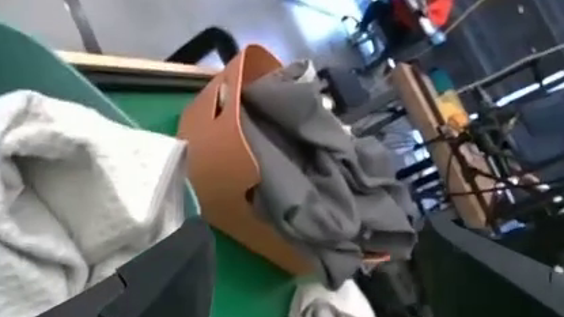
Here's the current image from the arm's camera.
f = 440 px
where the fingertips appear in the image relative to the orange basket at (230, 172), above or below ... Below
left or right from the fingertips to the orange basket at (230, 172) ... Left
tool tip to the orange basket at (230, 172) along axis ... 27.5 cm
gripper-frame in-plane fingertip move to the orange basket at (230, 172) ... 5.1 cm left and 8.9 cm down
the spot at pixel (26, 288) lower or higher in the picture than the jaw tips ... Lower
